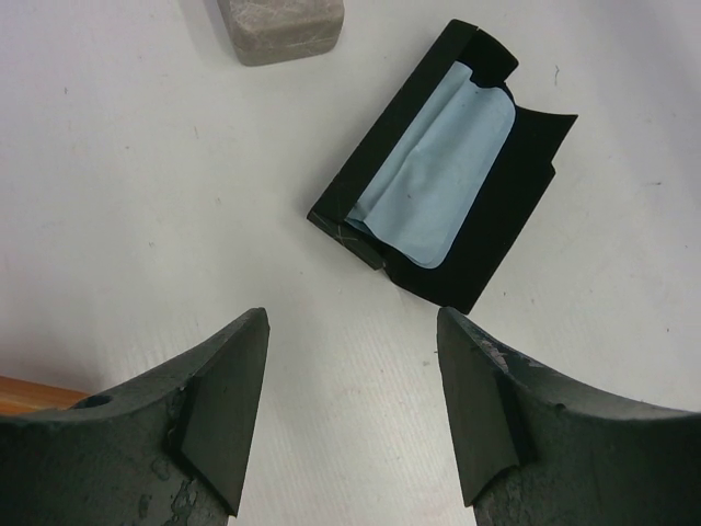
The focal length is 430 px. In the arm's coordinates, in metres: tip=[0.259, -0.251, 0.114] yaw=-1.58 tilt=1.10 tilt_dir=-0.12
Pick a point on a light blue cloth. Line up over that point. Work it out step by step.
Light blue cloth: pixel (414, 205)
Going straight down, the gripper lands at: (315, 332)
Offset right in the image ≈ 0.057 m
Offset up in the image ≈ 0.076 m
Image right, in the arm's axes = (cos(yaw), sin(yaw)) = (cos(-1.58), sin(-1.58)) = (-0.009, -1.000)
Image up, in the arm's axes = (-sin(yaw), cos(yaw)) = (1.000, -0.009)
Move = offset right × image right + offset up × image up = 0.057 × (-0.009, -1.000) + 0.076 × (1.000, -0.009) = (0.075, -0.058) m
Goal = tip + move = (0.259, -0.251) + (0.075, -0.058) = (0.334, -0.309) m
Distance to move = √(0.075² + (-0.058)²) = 0.095 m
Lined up before the move (within 0.02 m)? 0.095 ≥ 0.02, so no
